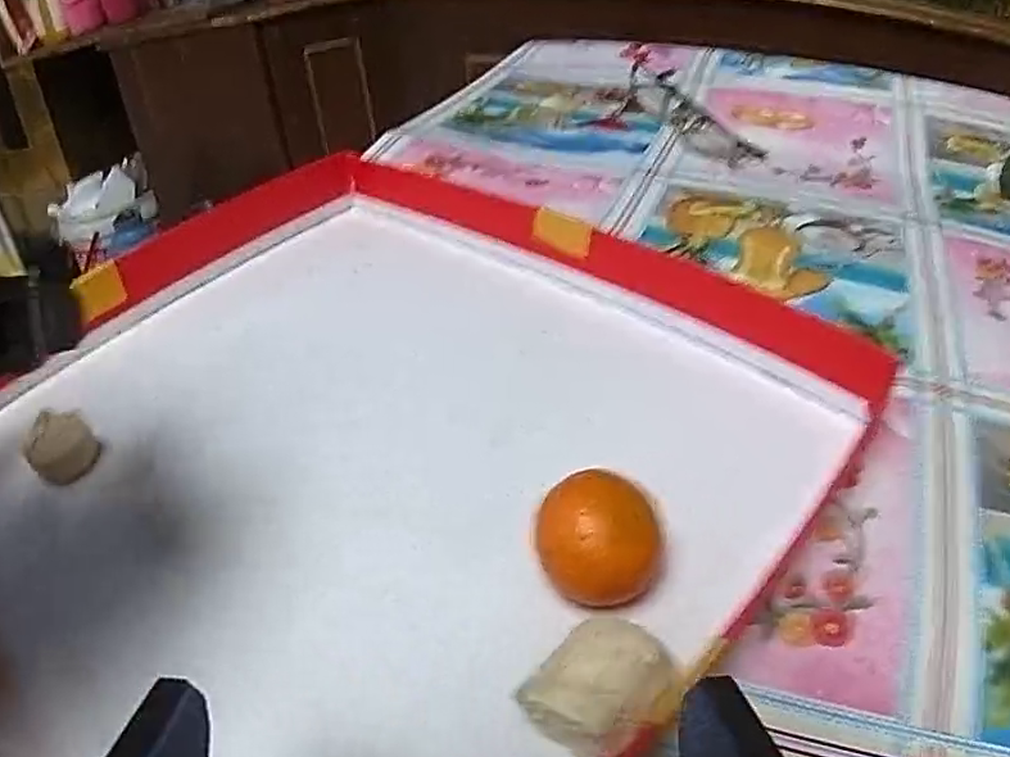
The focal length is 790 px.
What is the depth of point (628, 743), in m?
0.133
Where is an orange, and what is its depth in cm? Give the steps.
Position in the image: (594, 525)
Edges: (538, 558), (656, 519)
Span in pixels = sqrt((656 - 538)^2 + (558 - 519)^2) = 124 px
True span: about 2.8 cm
Depth = focal length * true span / span in pixels = 790 * 2.8 / 124 = 17.8 cm
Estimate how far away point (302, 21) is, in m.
1.172
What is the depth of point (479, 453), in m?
0.221
